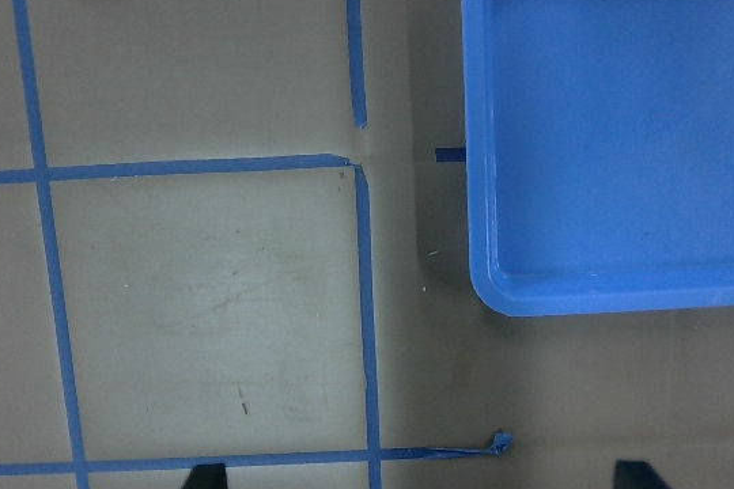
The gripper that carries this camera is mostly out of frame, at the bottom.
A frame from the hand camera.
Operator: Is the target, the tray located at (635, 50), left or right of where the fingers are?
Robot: Right
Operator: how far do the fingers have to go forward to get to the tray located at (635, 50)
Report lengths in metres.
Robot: ~0.318 metres
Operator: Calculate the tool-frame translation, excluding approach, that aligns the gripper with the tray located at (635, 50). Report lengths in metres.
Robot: Right: 0.174 metres; up: 0.162 metres
